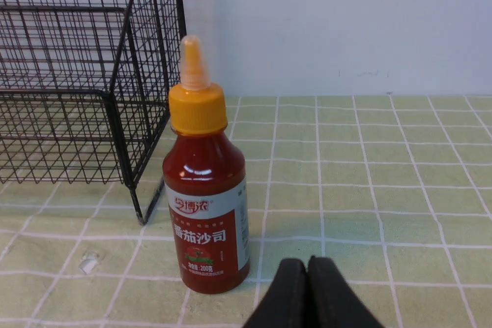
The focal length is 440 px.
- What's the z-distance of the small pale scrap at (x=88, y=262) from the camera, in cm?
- Estimated at 34.0 cm.
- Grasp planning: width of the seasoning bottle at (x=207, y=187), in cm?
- That'd be about 5.1 cm.
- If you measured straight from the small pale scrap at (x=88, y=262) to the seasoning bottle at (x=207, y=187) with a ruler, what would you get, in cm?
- It's about 14.2 cm.
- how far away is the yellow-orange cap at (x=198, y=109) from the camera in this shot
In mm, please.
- The yellow-orange cap at (x=198, y=109) sits about 247 mm away.
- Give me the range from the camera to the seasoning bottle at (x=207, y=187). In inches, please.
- Its depth is about 10.4 in.
